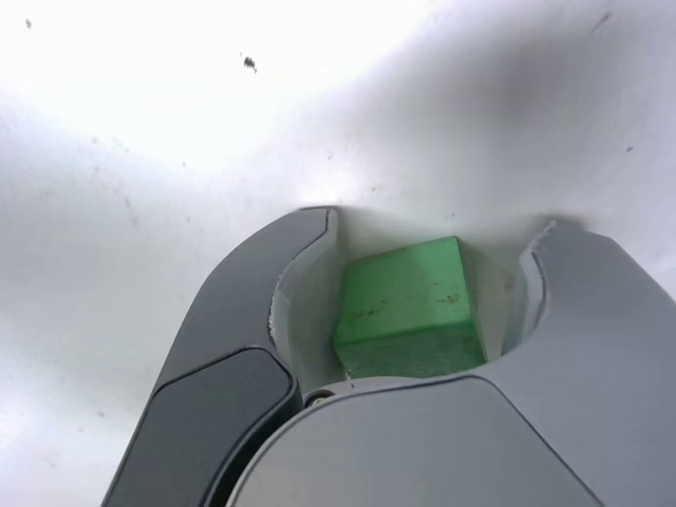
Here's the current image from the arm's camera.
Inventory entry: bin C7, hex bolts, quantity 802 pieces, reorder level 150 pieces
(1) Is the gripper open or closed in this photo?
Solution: The gripper is open, with its jaws apart.
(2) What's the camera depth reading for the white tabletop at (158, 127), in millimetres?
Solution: 126 millimetres
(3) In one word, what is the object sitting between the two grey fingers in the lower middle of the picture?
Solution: Cube
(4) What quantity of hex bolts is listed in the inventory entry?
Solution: The entry lists 802 pieces of hex bolts.
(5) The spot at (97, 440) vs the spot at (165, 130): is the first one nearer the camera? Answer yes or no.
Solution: no
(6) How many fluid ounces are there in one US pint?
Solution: 16 fluid ounces
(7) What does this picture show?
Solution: A grey gripper has its fingers on either side of a green cube on a white, slightly marked surface.
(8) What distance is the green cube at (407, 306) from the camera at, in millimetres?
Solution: 116 millimetres
